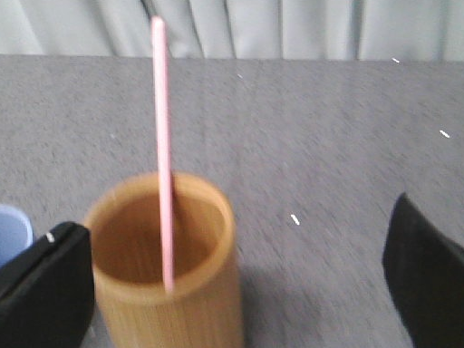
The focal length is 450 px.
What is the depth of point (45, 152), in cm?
50.9
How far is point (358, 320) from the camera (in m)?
0.322
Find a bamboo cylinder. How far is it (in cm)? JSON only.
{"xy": [194, 320], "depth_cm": 22.0}
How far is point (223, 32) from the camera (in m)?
0.641
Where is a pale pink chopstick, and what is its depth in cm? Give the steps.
Position in the image: (158, 25)
Edge pixels: (158, 16), (170, 291)
Span in pixels = sqrt((170 - 158)**2 + (291 - 16)**2) = 275 px
Real span ~ 14.6 cm
Distance = focal length * real span / span in pixels = 450 * 14.6 / 275 = 23.9 cm
